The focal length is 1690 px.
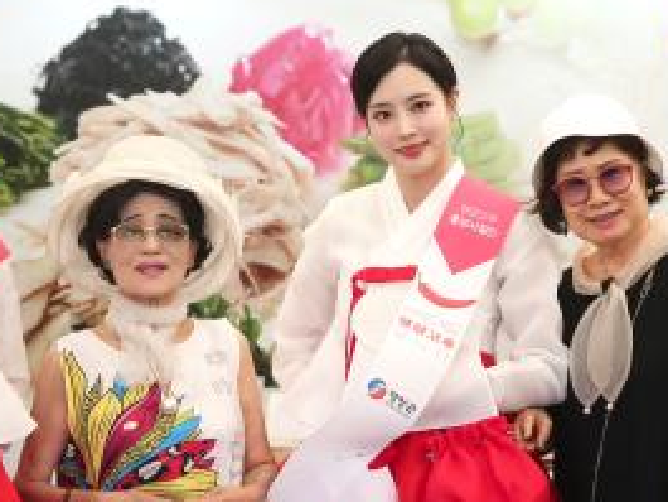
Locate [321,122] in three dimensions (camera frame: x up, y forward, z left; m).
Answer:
(0.35, 4.70, 0.04)

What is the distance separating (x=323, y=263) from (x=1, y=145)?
7.21 ft

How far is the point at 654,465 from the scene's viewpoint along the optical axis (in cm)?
261

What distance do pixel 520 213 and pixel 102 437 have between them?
0.76 meters

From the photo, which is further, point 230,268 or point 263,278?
point 263,278

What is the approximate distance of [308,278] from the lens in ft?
9.19

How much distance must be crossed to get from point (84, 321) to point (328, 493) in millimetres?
2215

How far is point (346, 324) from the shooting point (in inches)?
106

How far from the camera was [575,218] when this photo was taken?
2720 millimetres

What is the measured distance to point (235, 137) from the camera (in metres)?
4.73

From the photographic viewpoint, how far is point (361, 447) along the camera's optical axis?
8.54ft

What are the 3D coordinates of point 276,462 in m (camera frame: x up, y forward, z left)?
(-0.34, 2.70, 0.09)

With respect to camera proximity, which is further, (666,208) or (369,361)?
(666,208)

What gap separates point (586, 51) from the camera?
4626 millimetres

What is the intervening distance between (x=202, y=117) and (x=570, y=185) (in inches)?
85.5

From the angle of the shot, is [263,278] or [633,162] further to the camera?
[263,278]

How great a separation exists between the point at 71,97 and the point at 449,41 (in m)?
1.06

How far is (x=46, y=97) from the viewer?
15.6ft

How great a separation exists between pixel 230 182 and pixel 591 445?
2217 mm

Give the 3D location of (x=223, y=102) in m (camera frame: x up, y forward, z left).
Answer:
(0.41, 4.73, 0.31)

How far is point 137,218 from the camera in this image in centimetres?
260
